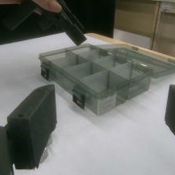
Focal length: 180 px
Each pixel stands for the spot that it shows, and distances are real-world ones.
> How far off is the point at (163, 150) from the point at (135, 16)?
Roughly 72.0 inches.
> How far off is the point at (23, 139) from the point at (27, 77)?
Roughly 12.4 inches.
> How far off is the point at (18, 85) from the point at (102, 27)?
Roughly 51.3 inches.
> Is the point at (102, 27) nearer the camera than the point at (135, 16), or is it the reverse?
The point at (102, 27).
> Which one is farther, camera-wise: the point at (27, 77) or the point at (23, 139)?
The point at (27, 77).
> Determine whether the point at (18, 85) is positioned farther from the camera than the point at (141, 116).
Yes.
